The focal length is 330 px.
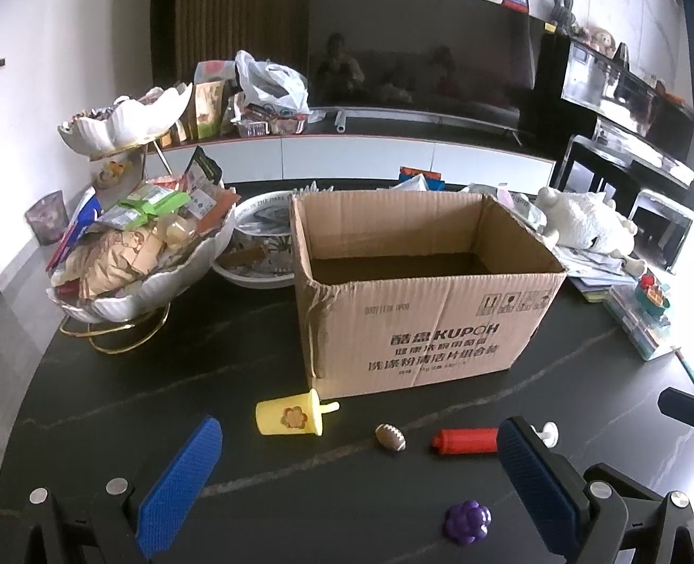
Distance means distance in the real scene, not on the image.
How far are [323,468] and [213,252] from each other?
24.5cm

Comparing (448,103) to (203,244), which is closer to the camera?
(203,244)

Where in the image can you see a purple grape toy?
[467,523]

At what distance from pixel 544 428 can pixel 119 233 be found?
510mm

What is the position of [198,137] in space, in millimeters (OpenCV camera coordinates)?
(-661, -664, 1272)

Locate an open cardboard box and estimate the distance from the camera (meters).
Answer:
(425,293), 0.233 meters

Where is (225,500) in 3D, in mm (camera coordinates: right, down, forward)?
(-109, 185, 226)

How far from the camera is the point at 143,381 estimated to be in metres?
0.316

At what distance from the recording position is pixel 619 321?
0.412 m

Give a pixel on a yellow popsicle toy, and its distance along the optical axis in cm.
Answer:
(292, 419), 26.3 cm

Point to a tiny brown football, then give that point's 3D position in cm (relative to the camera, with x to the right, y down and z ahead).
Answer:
(390, 438), at (3.8, 13.7, 26.6)

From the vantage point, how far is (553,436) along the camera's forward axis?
25.6cm

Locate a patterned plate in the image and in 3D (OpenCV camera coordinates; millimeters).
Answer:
[255, 240], at (-120, -56, 421)

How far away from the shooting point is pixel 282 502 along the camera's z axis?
230 mm

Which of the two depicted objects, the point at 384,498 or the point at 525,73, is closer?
the point at 384,498

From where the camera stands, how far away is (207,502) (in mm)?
221

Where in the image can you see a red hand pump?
[463,440]

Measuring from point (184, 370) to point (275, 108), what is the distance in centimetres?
130.2

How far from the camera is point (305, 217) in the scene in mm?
332

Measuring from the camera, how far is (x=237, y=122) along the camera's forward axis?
1.209 m

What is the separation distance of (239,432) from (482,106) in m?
1.767

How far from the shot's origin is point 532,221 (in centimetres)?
47.4

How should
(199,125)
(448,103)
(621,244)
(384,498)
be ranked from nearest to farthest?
1. (384,498)
2. (621,244)
3. (199,125)
4. (448,103)
